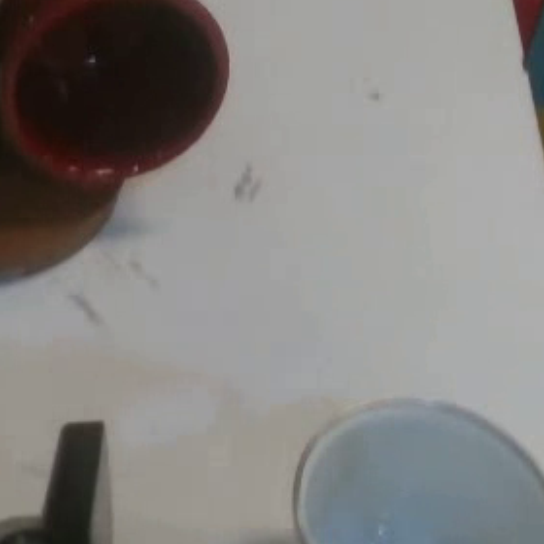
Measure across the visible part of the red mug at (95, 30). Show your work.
True span ≈ 8.8 cm
Edge pixels: (2, 34), (218, 27)
Span in the image = √((218 − 2)² + (34 − 27)²) = 216 px
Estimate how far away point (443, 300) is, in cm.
53.6
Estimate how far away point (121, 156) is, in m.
0.522
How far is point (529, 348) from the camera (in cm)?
52.1
